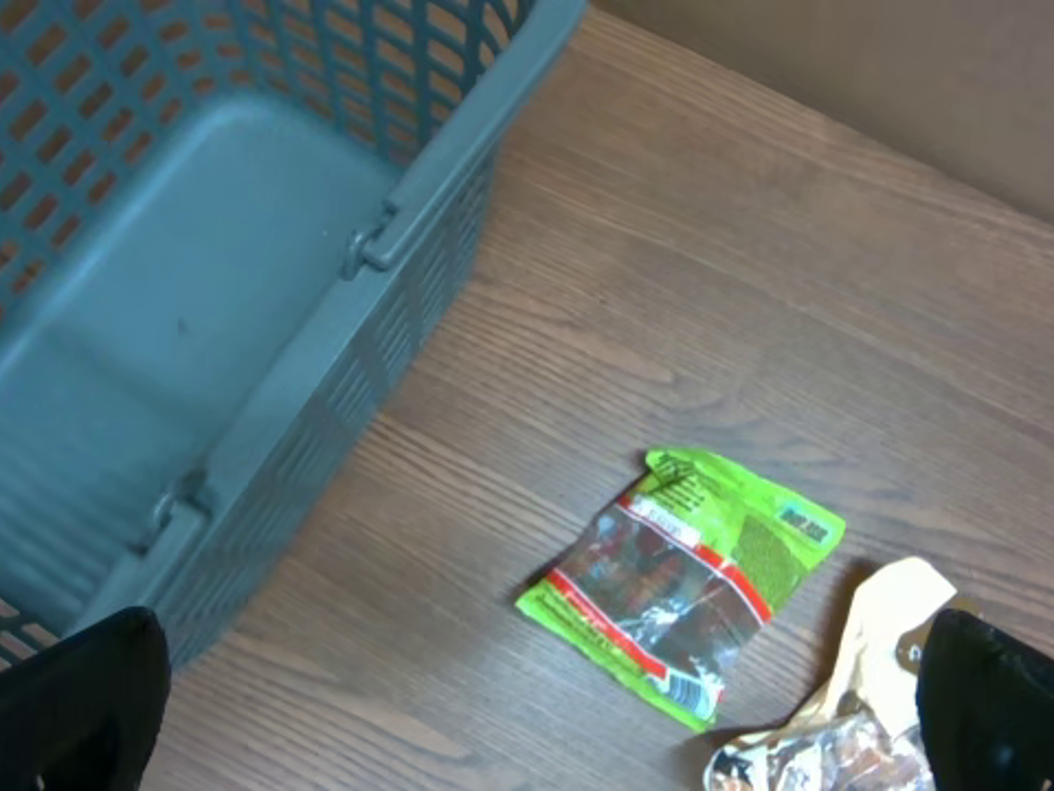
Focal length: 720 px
With respect to the basket located at (x=157, y=216), the packet located at (x=692, y=559) is positioned to the right in the frame.
The way the packet located at (x=692, y=559) must go, vertically in the frame, to land at the basket located at (x=157, y=216) is up.
